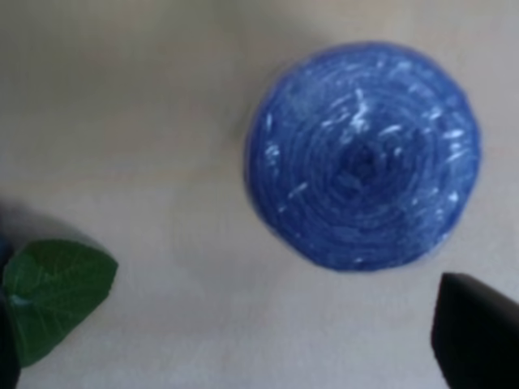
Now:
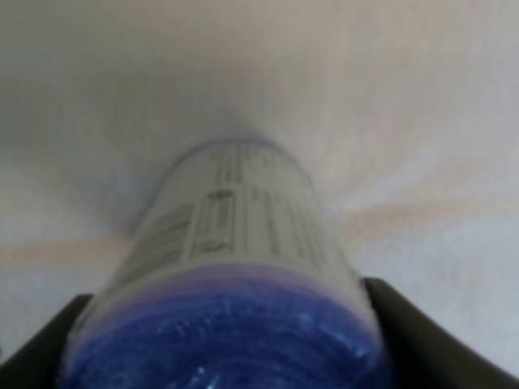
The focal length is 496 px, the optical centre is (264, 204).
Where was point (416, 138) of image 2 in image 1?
[472, 68]
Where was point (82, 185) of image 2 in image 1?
[206, 97]
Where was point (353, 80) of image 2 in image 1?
[424, 18]
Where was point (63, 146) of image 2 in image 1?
[195, 64]
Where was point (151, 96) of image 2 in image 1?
[266, 26]
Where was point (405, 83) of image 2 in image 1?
[465, 23]
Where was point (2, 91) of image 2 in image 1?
[155, 18]
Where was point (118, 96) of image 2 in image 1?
[241, 25]
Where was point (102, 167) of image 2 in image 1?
[223, 82]
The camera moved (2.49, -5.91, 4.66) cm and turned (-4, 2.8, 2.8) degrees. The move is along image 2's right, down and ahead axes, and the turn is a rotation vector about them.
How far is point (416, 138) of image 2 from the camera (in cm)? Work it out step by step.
Same point in image 1: (472, 68)
Lens distortion: small
With the camera's turn undone = (472, 68) rotated by (4, -2.8, -2.8) degrees = (441, 23)
Disparity in y = 23 - 138 = -115 px
Pixels from centre = 23 - 204 = -181 px
Depth = (focal length * move down - pixels from centre * move ahead) / disparity = (496 * (-5.91) - (-181) * 4.66) / (-115) = (-2931.36 - (-843.46)) / (-115) = -2087.9 / (-115) = 18.2 cm
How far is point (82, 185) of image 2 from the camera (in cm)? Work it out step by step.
Same point in image 1: (206, 97)
Lens distortion: small
With the camera's turn undone = (206, 97) rotated by (4, -2.8, -2.8) degrees = (174, 63)
Disparity in y = 63 - 185 = -122 px
Pixels from centre = 63 - 204 = -141 px
Depth = (focal length * move down - pixels from centre * move ahead) / disparity = (496 * (-5.91) - (-141) * 4.66) / (-122) = (-2931.36 - (-657.06)) / (-122) = -2274.3 / (-122) = 18.6 cm
